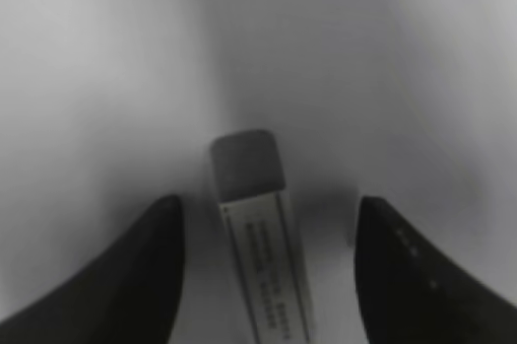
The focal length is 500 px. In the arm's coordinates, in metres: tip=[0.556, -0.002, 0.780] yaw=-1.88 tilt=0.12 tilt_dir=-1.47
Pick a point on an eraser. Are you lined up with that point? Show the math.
Eraser: at (262, 250)
Where the gripper would land: (268, 246)
Error right in the image ≈ -0.001 m
Error up in the image ≈ 0.001 m
Image right, in the arm's axes = (cos(yaw), sin(yaw)) = (cos(-1.88), sin(-1.88)) = (-0.304, -0.953)
Image up, in the arm's axes = (-sin(yaw), cos(yaw)) = (0.953, -0.304)
Move = error right × image right + error up × image up = -0.001 × (-0.304, -0.953) + 0.001 × (0.953, -0.304) = (0.001, 0.001) m
New position = tip + move = (0.556, -0.002) + (0.001, 0.001) = (0.557, -0.001) m
Length of the move = √(0.001² + 0.001²) = 0.001 m
Lined up (within 0.02 m)? 0.001 < 0.02, so yes
